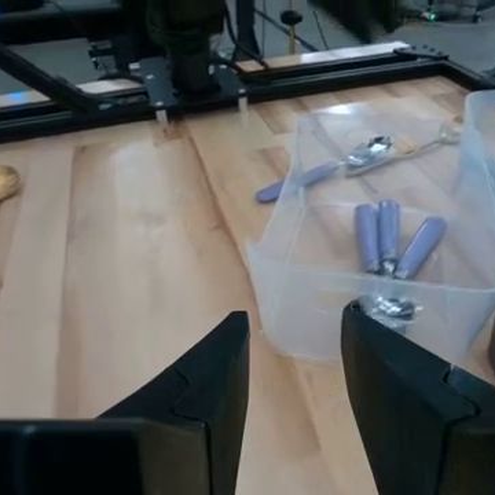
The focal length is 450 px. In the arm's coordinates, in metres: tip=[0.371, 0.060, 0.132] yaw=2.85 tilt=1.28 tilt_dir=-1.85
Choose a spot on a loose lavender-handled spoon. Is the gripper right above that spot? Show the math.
Loose lavender-handled spoon: at (325, 168)
Spot straight below the gripper: below the image
Gap right in the image ≈ 0.049 m
Gap up in the image ≈ 0.336 m
Image right, in the arm's axes = (cos(yaw), sin(yaw)) = (cos(2.85), sin(2.85)) = (-0.958, 0.287)
Image up, in the arm's axes = (-sin(yaw), cos(yaw)) = (-0.287, -0.958)
Move = gap right · image right + gap up · image up = 0.049 · (-0.958, 0.287) + 0.336 · (-0.287, -0.958) = (-0.143, -0.308) m
Goal = tip + move = (0.371, 0.060) + (-0.143, -0.308) = (0.228, -0.248) m
Length of the move = √((-0.143)² + (-0.308)²) = 0.340 m
Lined up (within 0.02 m)? 0.340 ≥ 0.02, so no
